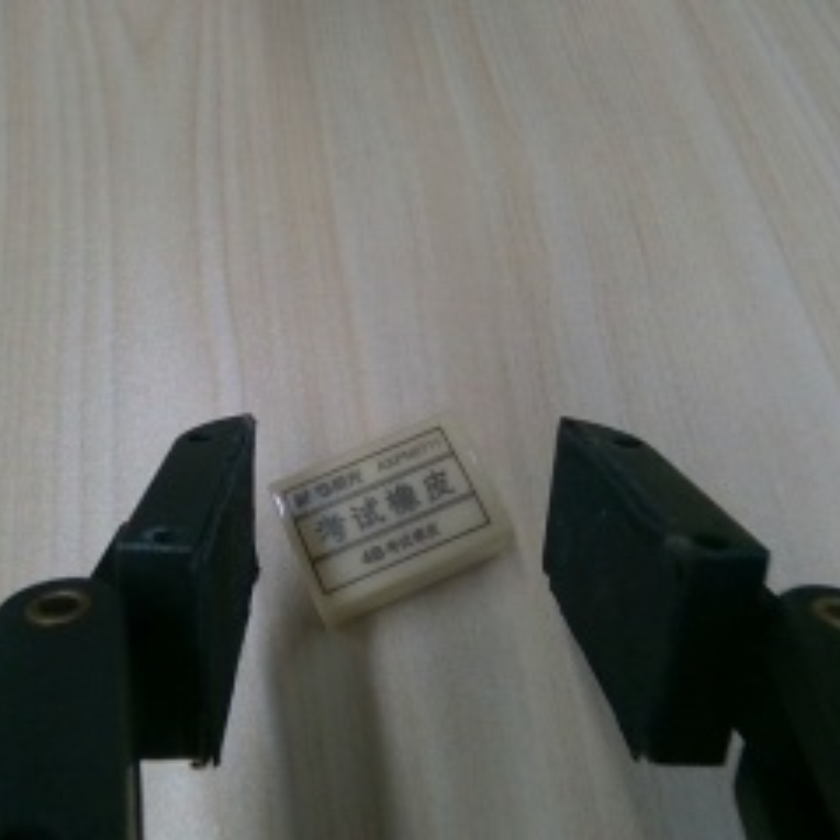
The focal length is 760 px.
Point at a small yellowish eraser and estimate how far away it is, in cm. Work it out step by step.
Location: (393, 516)
Edge pixels: (299, 555), (483, 479)
Size in the image = √((483 − 299)² + (555 − 479)²) = 199 px
Actual size ≈ 3.1 cm
Distance from the camera = focal length × actual size / size in the image = 760 × 3.1 / 199 = 11.8 cm
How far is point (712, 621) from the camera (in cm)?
6.8
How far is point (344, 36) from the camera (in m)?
0.17
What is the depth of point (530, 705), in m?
0.12
